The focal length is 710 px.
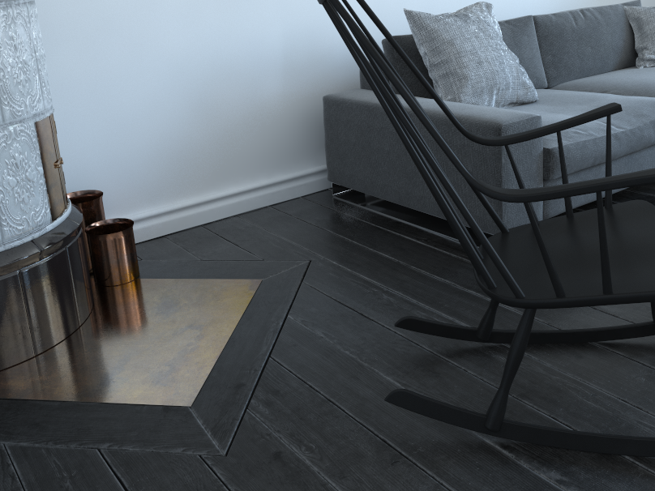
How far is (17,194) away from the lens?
1.99m

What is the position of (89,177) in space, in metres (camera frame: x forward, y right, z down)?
(2.76, -0.93, -0.26)

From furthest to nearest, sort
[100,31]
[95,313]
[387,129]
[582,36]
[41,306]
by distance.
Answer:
[582,36] → [387,129] → [100,31] → [95,313] → [41,306]

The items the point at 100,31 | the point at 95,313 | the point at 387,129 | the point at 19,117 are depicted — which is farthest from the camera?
the point at 387,129

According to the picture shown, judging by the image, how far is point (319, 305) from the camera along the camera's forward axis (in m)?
2.31

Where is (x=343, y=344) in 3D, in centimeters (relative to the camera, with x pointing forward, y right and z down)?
(207, 4, 28)

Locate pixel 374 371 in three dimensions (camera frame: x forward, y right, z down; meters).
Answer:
(1.93, 0.12, 0.33)

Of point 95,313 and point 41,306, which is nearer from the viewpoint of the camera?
point 41,306

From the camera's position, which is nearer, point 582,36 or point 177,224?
point 177,224

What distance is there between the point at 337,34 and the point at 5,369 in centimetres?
205

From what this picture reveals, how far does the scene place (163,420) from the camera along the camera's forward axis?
1786mm

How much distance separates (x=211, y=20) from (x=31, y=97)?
108cm

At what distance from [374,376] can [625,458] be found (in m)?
0.61

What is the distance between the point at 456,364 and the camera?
76.3 inches

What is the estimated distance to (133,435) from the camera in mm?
1740

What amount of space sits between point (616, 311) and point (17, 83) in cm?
184

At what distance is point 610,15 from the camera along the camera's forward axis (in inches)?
150

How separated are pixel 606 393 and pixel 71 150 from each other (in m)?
2.00

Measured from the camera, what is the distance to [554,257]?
166 centimetres

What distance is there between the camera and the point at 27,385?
1971mm

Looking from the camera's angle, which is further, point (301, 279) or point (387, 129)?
point (387, 129)

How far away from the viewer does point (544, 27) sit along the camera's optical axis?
3539 mm

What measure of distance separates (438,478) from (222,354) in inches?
29.6
